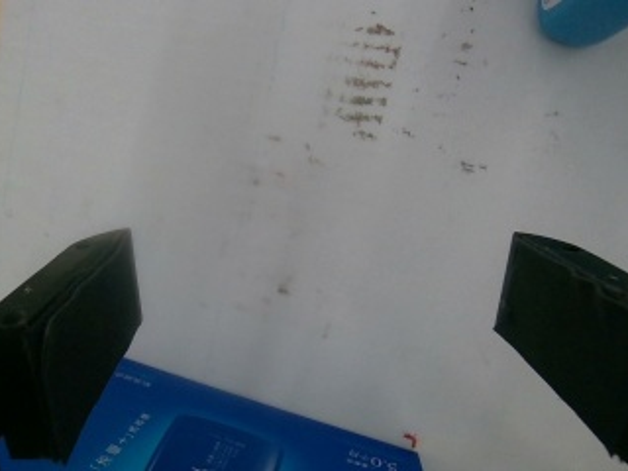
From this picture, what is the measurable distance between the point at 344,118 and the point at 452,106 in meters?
0.068

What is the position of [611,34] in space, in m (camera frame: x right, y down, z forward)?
(0.163, -0.111, 0.249)

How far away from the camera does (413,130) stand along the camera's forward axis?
0.281 m

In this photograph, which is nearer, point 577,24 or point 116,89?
point 577,24

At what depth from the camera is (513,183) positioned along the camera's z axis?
281mm

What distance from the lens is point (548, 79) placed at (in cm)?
27.5

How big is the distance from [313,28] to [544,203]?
185 millimetres

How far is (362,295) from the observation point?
29.1 centimetres

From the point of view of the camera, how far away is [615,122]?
0.903ft

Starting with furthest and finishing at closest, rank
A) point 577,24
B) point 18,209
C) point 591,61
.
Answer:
point 18,209 → point 591,61 → point 577,24

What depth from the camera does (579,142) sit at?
0.277 meters

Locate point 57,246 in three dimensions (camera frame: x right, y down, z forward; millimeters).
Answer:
(-190, 8, 300)

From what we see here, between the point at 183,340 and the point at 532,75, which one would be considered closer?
the point at 532,75

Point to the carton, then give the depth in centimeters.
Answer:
[254, 432], 26.0 centimeters

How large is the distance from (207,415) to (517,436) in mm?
206

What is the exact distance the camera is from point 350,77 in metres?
0.280

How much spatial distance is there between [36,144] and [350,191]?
0.230m

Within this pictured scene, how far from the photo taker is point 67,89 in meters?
0.289
